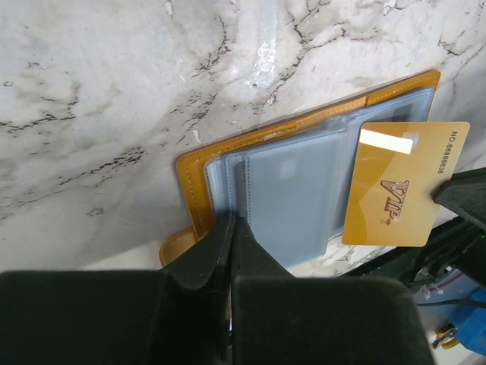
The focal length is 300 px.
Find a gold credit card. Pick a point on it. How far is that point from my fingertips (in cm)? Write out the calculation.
Where the fingertips would meet: at (232, 223), depth ≈ 14.9 cm
Gold credit card: at (404, 159), depth ≈ 16.3 cm
Ahead = object depth - fingertip depth = 16.3 - 14.9 = 1.4 cm
Right of the fingertips ≈ 9.4 cm
Down from the fingertips ≈ -3.4 cm
Distance = √(ahead² + right² + down²) = √(1.4² + 9.4² + (-3.4)²) = 10.1 cm
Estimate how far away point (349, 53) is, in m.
0.135
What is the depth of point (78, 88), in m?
0.093
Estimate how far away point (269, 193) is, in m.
0.147
